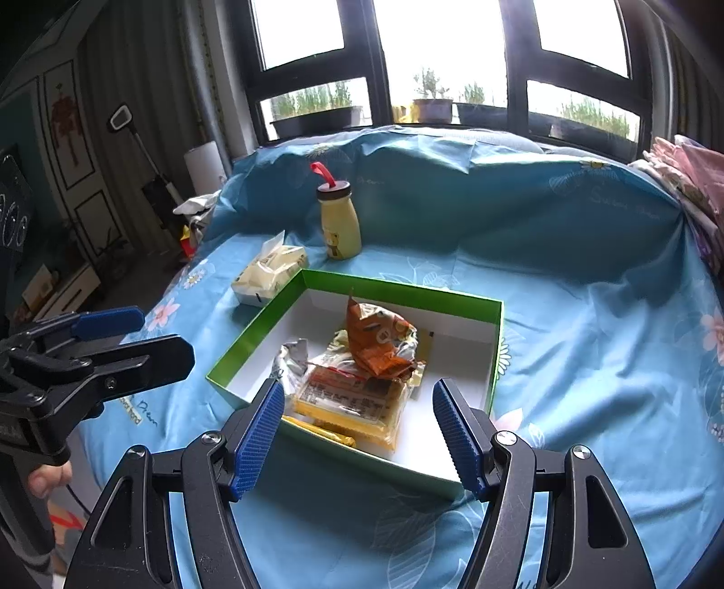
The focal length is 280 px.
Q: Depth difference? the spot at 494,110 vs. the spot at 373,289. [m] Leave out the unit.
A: 0.494
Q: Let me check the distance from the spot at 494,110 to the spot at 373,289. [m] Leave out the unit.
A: 1.093
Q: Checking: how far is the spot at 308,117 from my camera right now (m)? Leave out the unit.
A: 1.133
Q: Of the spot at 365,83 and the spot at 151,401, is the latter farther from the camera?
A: No.
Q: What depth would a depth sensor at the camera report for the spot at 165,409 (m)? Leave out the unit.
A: 0.307
